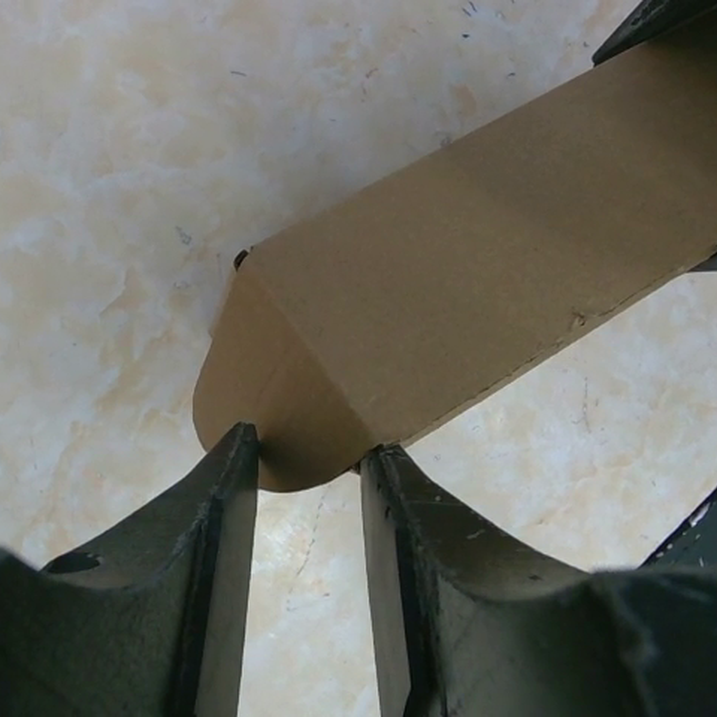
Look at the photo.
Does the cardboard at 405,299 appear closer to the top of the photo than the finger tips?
yes
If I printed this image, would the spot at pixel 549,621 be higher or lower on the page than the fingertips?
lower
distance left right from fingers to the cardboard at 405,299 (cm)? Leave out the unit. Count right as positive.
2.1
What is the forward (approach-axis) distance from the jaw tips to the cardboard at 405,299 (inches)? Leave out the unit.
0.8
